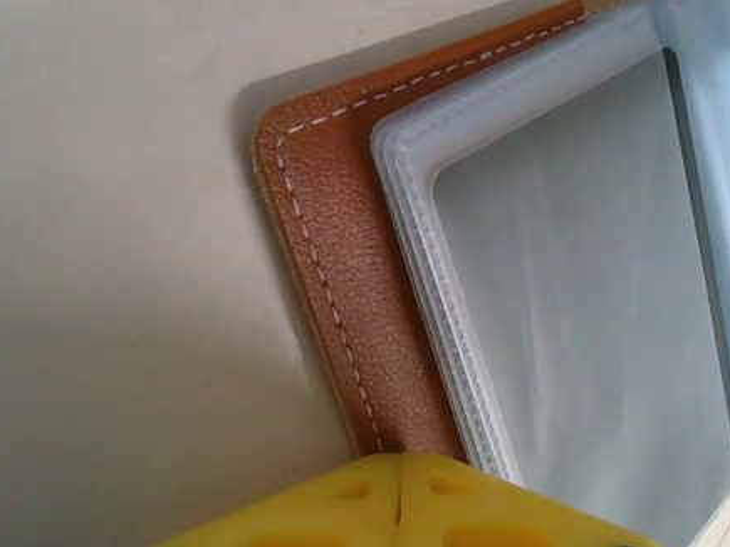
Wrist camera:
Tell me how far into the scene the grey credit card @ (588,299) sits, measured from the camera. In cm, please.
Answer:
9.7
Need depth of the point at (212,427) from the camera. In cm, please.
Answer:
8.1
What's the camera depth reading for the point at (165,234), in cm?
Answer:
7.3
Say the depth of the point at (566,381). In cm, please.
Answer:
9.7
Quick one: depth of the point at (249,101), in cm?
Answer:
7.6
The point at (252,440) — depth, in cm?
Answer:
8.4
